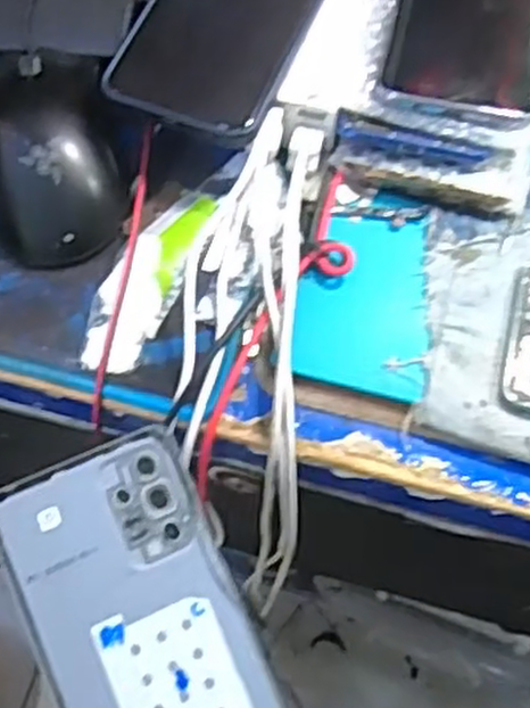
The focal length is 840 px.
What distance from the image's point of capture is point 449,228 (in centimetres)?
40.3

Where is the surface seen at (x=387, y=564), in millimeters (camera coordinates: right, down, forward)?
(68, 117, 487)

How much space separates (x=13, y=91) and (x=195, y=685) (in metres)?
0.28

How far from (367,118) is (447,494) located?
176 mm

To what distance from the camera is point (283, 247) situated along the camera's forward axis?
389mm

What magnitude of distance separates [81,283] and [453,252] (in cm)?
17.6

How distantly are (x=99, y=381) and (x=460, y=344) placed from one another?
6.33 inches

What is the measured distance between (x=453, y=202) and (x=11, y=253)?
0.705 feet

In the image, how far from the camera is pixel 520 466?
1.195 feet

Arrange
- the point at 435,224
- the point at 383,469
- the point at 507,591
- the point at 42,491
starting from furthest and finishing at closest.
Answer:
the point at 507,591 → the point at 435,224 → the point at 383,469 → the point at 42,491

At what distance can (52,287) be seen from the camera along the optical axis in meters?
0.40

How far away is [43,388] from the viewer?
377mm

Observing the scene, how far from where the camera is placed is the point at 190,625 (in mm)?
313

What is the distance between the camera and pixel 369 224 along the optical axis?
1.330ft

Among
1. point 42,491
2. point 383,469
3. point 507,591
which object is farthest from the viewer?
point 507,591

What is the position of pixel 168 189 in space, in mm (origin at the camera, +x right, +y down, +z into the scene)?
(-48, -83, 416)

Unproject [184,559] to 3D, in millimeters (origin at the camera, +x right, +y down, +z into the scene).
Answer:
(-30, 76, 317)

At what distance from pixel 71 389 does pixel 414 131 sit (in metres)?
0.20

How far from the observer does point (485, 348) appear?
0.38m

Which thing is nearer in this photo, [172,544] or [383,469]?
[172,544]

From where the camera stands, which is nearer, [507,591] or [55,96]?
[55,96]

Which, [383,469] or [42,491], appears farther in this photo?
[383,469]

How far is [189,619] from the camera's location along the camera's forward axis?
31.3 cm
